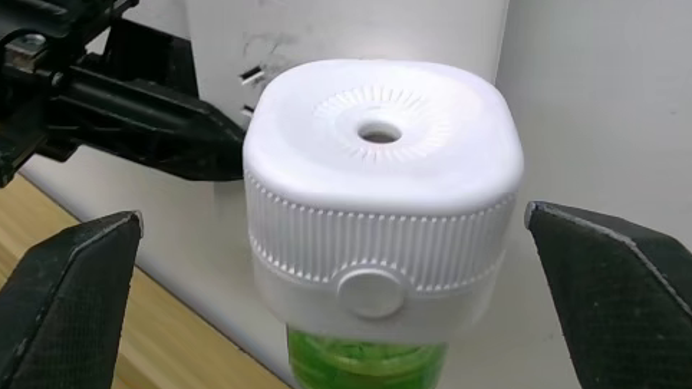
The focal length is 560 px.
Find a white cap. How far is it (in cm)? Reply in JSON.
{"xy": [385, 165], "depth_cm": 10.1}
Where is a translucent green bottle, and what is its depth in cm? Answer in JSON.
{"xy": [361, 381], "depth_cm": 13.3}
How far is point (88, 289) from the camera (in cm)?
7.8
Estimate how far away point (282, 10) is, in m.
0.15
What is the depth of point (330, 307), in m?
0.11
